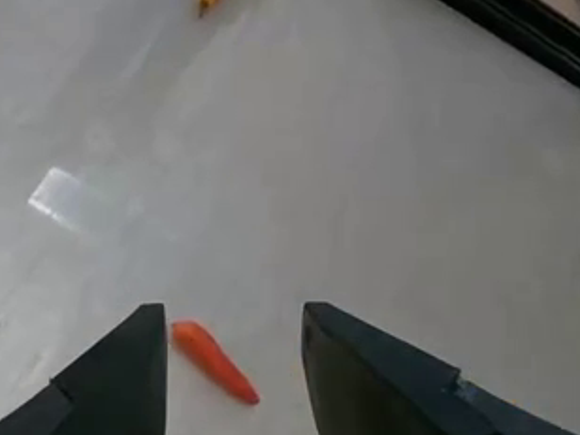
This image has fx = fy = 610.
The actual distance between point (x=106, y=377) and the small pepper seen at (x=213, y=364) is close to 23.9 cm.
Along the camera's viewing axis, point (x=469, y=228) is 46.2 cm out.
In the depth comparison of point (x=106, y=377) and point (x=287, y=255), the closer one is point (x=106, y=377).
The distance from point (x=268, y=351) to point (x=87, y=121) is 16.7 cm.
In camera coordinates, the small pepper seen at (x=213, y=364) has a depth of 30.4 cm.
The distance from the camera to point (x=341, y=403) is 8.8 cm.
